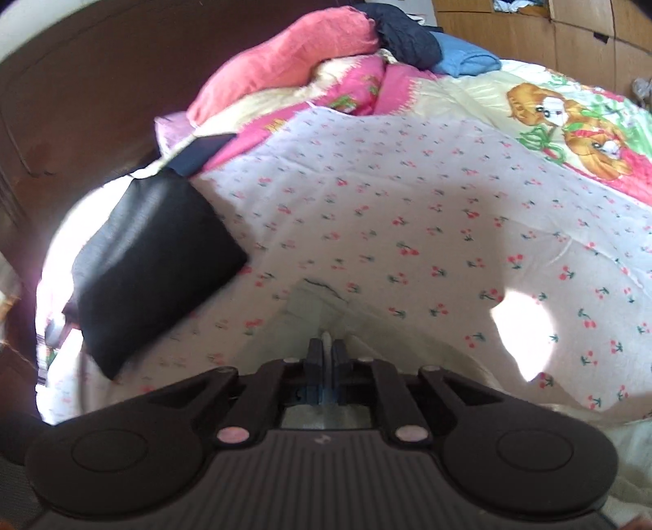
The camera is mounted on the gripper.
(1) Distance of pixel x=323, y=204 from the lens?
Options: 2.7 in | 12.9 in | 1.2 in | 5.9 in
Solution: 12.9 in
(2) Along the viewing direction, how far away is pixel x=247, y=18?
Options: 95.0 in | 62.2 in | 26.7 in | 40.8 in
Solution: 26.7 in
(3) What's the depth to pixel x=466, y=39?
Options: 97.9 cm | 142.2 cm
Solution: 142.2 cm
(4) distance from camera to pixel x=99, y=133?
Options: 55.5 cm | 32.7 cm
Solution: 55.5 cm
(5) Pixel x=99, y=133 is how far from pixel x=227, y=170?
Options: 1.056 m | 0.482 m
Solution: 0.482 m
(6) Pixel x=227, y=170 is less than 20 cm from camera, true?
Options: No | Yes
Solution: No
